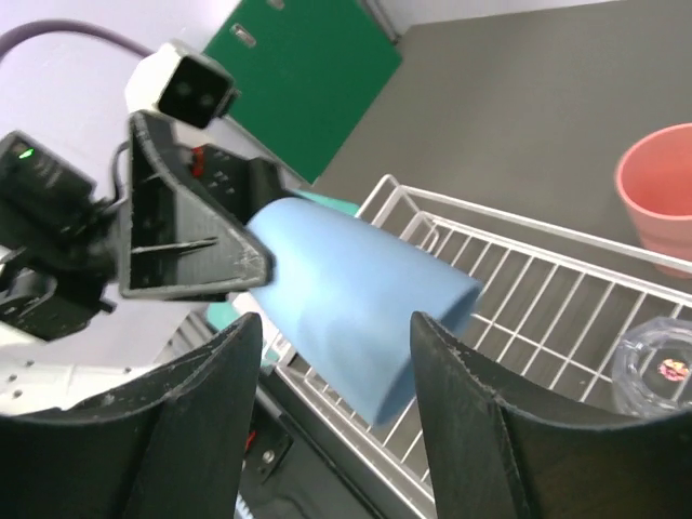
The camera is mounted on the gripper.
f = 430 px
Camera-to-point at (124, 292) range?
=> 20.9 cm
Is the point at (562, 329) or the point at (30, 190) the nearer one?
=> the point at (30, 190)
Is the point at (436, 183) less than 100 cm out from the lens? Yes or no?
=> yes
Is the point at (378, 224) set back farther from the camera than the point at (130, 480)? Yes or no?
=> yes
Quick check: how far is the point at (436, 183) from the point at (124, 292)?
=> 49.9 cm
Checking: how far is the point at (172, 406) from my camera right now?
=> 7.1 cm
